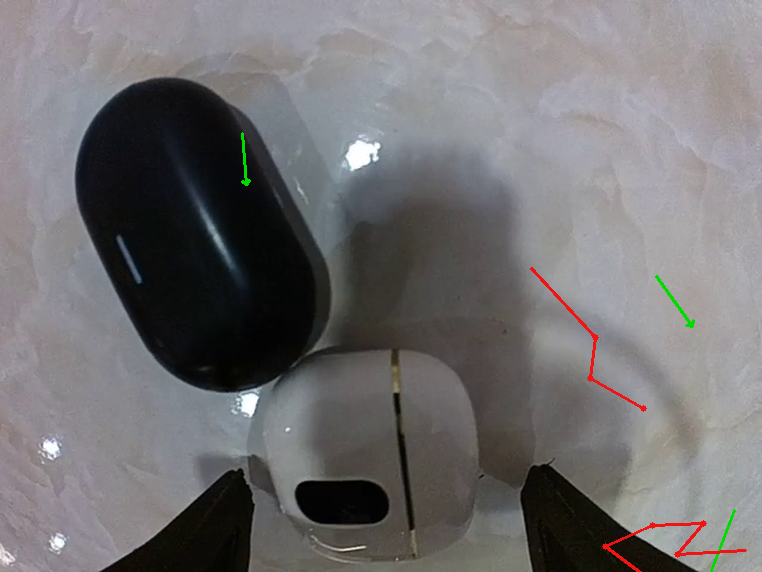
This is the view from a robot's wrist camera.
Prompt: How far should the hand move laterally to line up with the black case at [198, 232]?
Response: Relative to the jaws, the side-to-side position of the black case at [198, 232] is 3.2 cm to the left.

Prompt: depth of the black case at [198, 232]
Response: The z-distance from the camera to the black case at [198, 232] is 6.4 cm.

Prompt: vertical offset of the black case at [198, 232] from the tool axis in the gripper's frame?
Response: In end-effector coordinates, the vertical delta from the gripper's pointing axis to the black case at [198, 232] is 6.8 cm up.

